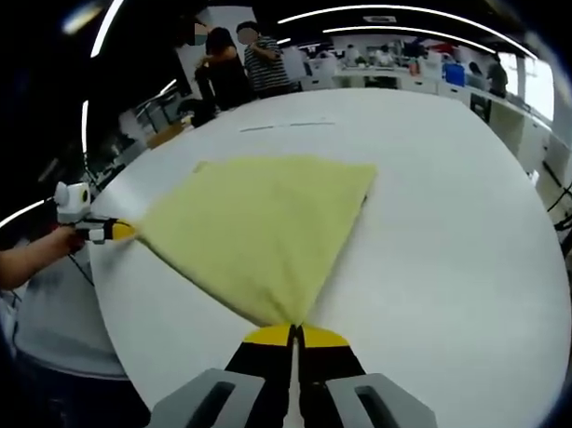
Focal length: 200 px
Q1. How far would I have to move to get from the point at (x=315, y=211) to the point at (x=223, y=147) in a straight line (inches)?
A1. ~15.7in

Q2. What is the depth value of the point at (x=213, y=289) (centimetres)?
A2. The depth is 16.1cm.

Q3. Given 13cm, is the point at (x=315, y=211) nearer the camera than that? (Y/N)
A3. N

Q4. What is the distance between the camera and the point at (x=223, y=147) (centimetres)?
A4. 49.2cm from the camera.

